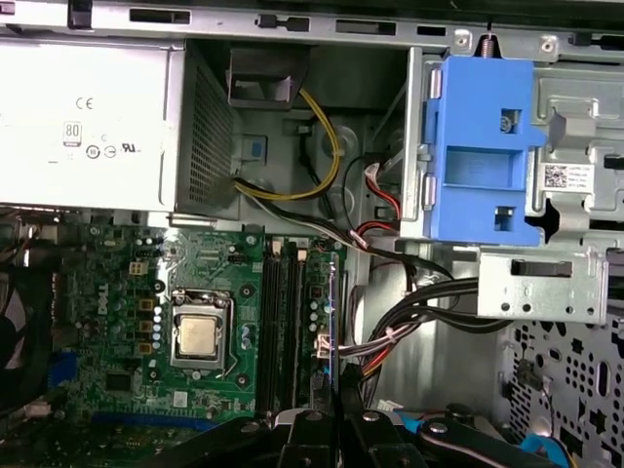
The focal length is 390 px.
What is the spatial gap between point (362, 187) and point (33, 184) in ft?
0.755

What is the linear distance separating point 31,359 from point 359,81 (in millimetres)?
290

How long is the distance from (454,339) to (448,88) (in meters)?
0.246

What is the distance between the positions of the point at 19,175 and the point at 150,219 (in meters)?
0.152

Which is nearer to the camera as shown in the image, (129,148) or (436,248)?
(129,148)

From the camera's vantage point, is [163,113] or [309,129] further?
[309,129]

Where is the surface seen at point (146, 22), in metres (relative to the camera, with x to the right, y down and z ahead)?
(-0.074, -0.097, 0.172)

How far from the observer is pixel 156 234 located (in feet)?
1.071

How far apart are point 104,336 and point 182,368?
0.237 feet

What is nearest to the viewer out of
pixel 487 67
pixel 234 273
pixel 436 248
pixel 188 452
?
pixel 188 452

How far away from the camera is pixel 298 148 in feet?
1.098

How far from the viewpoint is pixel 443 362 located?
345 millimetres

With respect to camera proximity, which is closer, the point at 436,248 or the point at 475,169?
the point at 475,169

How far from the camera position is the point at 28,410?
0.301 m

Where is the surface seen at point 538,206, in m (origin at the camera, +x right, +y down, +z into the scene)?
(0.106, -0.015, 0.178)

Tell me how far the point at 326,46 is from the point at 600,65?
0.128 metres

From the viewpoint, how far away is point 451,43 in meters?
0.172

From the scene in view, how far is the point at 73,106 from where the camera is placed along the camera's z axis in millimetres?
182

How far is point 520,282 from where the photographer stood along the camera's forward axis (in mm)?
177

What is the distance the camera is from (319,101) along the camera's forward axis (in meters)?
0.298

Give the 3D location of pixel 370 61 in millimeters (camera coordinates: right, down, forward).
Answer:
(32, -95, 206)

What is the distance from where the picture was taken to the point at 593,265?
0.177 meters

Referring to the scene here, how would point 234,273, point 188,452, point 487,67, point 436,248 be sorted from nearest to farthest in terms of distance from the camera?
point 188,452, point 487,67, point 436,248, point 234,273
